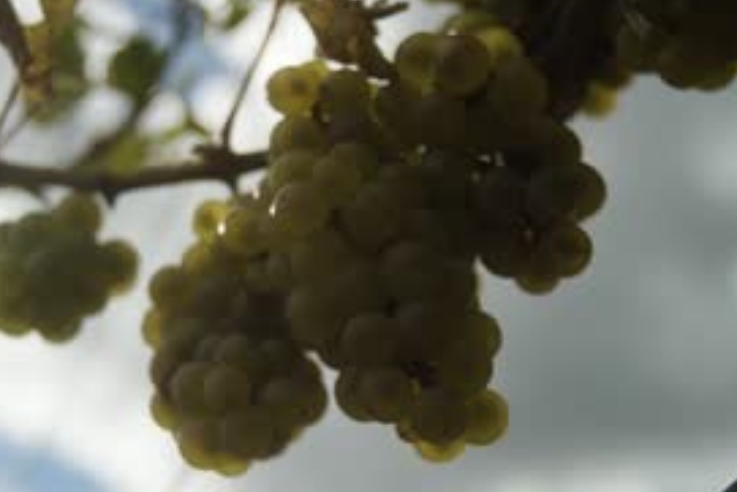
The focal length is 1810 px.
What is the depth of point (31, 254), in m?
0.474
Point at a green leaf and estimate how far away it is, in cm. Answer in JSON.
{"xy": [58, 31], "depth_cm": 47.2}
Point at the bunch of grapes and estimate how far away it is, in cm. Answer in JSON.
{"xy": [376, 251], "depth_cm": 37.3}
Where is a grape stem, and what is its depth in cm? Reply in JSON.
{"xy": [121, 183], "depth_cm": 48.2}
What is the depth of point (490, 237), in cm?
37.5
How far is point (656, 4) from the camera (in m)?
0.392
